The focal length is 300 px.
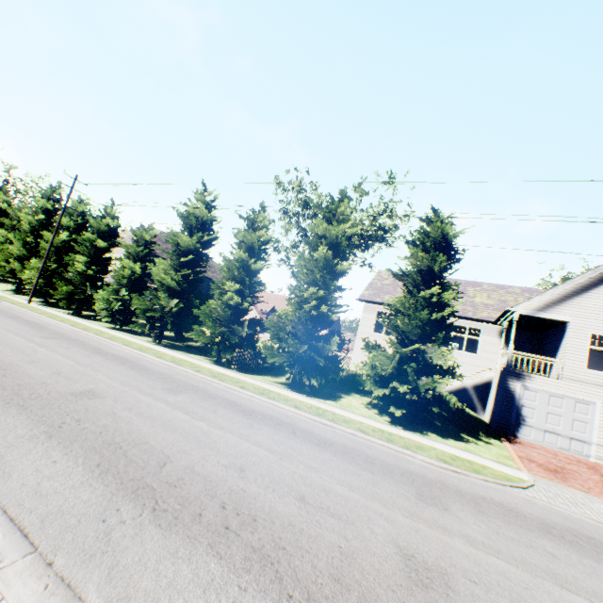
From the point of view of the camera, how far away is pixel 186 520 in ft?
12.8

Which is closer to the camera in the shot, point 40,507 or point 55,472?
point 40,507

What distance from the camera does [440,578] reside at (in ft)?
13.4

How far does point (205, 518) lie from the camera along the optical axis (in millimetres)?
4039

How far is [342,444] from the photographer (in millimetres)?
8961

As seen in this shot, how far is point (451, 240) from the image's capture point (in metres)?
14.6

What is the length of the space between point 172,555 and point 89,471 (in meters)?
2.05

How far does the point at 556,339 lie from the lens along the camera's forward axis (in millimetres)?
17703

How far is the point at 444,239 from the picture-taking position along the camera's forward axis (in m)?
14.5

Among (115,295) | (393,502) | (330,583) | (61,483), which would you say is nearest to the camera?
(330,583)

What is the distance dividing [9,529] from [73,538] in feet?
2.01

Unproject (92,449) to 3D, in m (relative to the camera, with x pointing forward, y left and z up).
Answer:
(5.04, 3.49, -2.48)

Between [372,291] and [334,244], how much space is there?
11.4 meters

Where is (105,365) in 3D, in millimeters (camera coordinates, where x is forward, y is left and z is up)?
(11164, 7274, -2355)

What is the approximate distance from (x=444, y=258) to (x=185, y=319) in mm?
16734

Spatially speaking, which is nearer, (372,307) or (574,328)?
(574,328)

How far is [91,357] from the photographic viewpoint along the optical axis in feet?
38.8

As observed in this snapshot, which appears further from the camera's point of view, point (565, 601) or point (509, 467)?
point (509, 467)

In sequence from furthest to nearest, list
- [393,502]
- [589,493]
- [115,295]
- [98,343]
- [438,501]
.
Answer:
[115,295] → [98,343] → [589,493] → [438,501] → [393,502]

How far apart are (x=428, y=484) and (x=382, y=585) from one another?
176 inches

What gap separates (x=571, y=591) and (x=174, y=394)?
971cm

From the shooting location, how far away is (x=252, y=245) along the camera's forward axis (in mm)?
19266

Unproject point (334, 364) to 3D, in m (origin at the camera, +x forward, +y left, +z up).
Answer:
(16.06, -1.73, -3.34)
